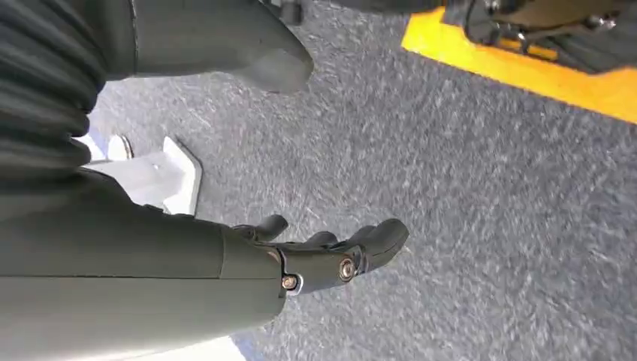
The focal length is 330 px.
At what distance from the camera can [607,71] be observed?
41.9 cm

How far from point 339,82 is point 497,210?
416 millimetres

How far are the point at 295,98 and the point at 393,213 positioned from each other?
38.5 centimetres

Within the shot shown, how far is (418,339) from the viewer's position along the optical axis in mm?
662

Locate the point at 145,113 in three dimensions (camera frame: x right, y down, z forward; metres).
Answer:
(-0.810, -0.325, 1.507)

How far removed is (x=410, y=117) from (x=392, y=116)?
40mm

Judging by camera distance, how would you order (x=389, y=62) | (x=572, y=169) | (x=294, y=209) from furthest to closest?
1. (x=294, y=209)
2. (x=389, y=62)
3. (x=572, y=169)

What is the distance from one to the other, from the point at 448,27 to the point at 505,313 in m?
0.50

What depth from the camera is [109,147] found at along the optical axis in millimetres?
1899

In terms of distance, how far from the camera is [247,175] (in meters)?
1.01

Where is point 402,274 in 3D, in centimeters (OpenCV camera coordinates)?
(17.2, 18.9, 67.3)

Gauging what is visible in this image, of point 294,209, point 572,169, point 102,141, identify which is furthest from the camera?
point 102,141

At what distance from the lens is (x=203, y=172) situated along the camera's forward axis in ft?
3.90

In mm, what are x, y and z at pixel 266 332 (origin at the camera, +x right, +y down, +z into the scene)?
(-168, 478, 1031)

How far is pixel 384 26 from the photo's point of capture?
2.102 feet

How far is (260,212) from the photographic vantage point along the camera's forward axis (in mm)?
987

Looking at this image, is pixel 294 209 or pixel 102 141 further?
pixel 102 141

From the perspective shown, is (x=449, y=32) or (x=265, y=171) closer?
(x=449, y=32)

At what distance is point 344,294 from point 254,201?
1.307 feet

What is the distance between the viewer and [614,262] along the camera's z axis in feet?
1.46

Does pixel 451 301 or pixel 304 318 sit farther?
pixel 304 318

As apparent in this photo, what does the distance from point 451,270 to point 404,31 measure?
18.04 inches

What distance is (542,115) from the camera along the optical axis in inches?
18.93
